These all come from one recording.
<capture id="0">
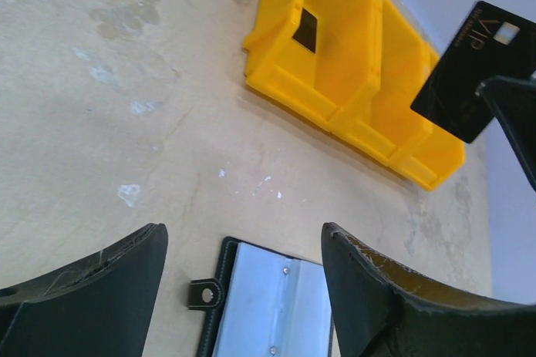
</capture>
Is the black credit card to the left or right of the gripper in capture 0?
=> right
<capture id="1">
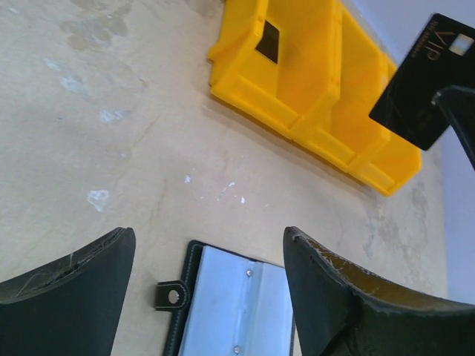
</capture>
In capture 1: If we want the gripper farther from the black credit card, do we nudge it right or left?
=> left
